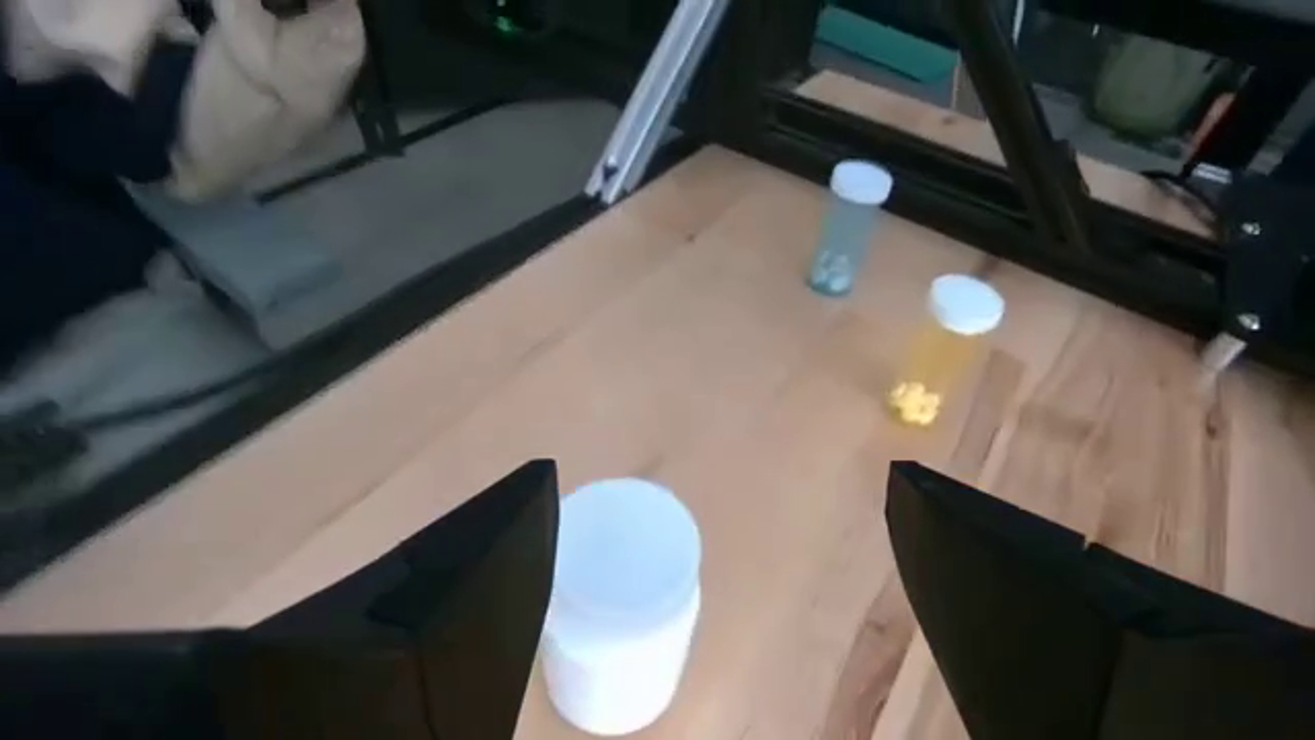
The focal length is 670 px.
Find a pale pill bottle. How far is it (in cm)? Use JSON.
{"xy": [966, 305], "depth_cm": 23.8}
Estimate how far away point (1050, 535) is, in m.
0.08
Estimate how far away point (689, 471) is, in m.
0.25
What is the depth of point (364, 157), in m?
1.72
